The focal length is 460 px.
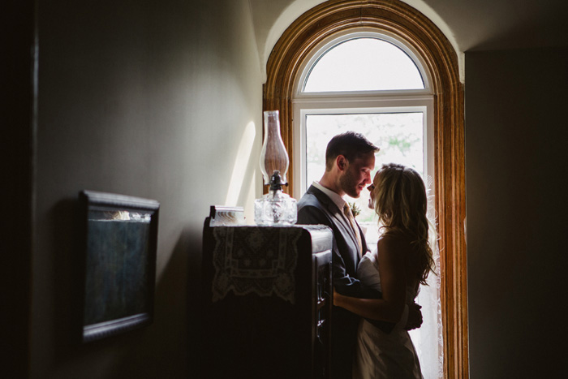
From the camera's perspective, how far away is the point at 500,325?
3.15m

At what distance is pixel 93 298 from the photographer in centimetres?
99

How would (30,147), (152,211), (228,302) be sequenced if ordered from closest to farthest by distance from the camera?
1. (30,147)
2. (152,211)
3. (228,302)

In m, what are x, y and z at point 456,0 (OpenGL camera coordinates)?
(1.23, 1.35, -3.27)

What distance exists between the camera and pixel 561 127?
3.16 m

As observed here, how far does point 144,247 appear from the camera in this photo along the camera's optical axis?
127cm

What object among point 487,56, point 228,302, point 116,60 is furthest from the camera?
point 487,56

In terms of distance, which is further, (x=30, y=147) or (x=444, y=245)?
(x=444, y=245)

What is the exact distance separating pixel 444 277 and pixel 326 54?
6.56 feet

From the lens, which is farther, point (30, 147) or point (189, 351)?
point (189, 351)

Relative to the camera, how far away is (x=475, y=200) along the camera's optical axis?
10.5 ft

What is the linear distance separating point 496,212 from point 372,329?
1520mm

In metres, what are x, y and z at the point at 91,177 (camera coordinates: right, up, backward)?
(-0.42, 0.03, -0.99)

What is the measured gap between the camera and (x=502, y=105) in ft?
10.5

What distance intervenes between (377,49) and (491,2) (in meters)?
0.89

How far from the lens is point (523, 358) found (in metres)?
3.11

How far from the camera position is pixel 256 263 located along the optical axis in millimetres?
1569

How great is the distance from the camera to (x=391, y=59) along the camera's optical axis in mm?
3713

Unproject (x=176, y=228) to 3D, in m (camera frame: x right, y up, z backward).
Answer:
(-0.36, -0.13, -1.54)

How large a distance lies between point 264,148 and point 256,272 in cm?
63

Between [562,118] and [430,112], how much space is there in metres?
0.90

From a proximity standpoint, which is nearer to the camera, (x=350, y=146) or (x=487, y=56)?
(x=350, y=146)

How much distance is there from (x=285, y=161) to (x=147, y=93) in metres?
0.82
